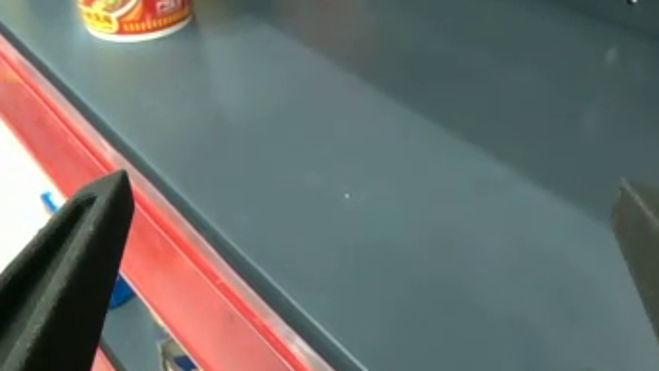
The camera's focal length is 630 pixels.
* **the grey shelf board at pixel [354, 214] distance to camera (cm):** 27.4
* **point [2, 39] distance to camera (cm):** 39.1
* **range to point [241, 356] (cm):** 23.9
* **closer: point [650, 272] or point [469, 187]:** point [650, 272]
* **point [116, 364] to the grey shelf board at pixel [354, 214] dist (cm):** 51.2
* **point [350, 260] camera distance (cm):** 25.4
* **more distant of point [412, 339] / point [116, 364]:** point [116, 364]
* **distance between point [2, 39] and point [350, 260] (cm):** 27.5
